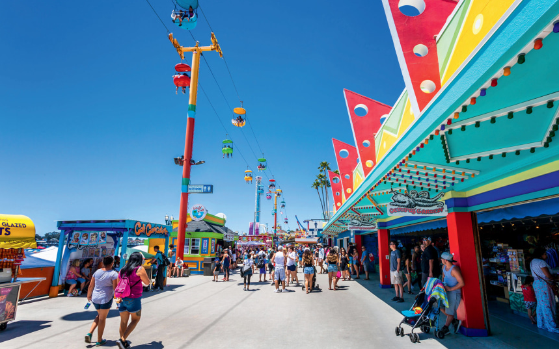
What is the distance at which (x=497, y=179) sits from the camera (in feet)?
17.0

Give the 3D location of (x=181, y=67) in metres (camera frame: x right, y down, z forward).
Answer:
(-5.62, -6.16, 16.60)

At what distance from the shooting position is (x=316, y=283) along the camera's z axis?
1354cm

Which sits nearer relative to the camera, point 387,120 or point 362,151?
point 387,120

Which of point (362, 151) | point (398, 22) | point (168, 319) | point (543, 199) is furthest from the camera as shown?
point (362, 151)

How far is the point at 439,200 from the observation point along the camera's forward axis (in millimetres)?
6286

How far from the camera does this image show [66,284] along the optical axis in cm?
1050

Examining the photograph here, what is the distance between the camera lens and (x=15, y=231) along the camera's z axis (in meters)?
7.13

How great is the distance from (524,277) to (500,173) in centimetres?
450

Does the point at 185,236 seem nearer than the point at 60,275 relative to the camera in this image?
No

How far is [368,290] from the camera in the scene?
11.2 meters

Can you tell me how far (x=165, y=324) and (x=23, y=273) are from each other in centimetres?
642

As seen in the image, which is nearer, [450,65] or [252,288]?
[450,65]

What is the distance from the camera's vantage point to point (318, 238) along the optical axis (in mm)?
44219

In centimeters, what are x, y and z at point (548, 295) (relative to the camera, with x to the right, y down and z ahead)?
(565, 254, 600)

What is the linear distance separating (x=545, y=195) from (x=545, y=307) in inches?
132

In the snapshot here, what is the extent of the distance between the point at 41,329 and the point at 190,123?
45.2ft

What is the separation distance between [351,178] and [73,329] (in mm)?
13630

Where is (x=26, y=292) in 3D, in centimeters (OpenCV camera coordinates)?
(-819, 382, 947)

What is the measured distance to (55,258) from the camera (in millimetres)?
10709

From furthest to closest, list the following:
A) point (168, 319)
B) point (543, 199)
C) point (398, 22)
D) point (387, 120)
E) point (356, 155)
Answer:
point (356, 155) → point (387, 120) → point (168, 319) → point (398, 22) → point (543, 199)

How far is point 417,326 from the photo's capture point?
5.52m

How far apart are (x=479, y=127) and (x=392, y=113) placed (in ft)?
18.5
